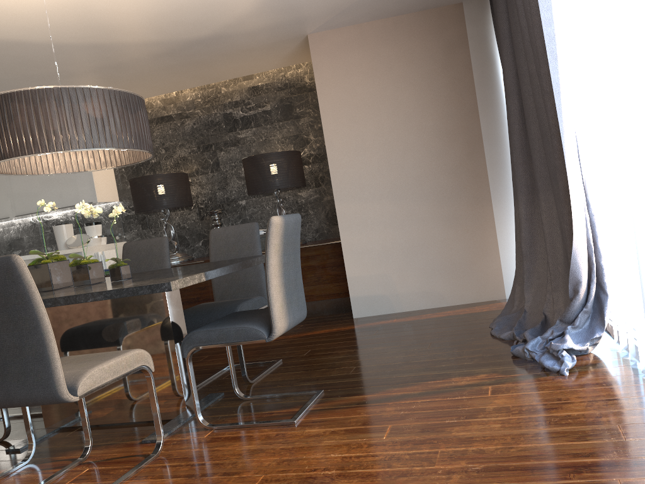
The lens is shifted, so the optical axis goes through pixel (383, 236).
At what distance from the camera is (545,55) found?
9.14 feet

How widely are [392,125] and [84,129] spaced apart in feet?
8.60

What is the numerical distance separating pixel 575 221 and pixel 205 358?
2.92m

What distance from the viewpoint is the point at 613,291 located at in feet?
9.07

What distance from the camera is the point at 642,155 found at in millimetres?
2156

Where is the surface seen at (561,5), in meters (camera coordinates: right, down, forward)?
(0.91, -1.18, 2.84)

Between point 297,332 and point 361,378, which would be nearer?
point 361,378

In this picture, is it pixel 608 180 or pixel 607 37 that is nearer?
pixel 607 37

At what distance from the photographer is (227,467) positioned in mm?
2211

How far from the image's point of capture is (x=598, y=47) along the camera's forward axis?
239 centimetres

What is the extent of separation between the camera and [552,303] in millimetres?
3402

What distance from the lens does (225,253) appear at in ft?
12.4

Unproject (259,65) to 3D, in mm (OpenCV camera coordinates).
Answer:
(-1223, -1688, 5464)

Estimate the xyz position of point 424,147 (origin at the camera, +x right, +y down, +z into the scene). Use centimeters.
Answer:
(35, -76, 472)

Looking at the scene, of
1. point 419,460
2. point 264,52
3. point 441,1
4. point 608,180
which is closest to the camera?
point 419,460

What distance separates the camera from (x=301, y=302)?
2.84 metres

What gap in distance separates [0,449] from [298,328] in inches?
93.3

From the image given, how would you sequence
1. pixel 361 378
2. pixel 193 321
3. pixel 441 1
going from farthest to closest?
pixel 441 1 → pixel 193 321 → pixel 361 378

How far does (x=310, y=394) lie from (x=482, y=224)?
234cm

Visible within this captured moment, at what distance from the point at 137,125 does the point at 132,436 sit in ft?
5.15

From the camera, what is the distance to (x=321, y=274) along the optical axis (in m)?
5.22

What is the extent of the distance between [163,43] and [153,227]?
256cm

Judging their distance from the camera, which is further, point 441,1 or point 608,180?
point 441,1
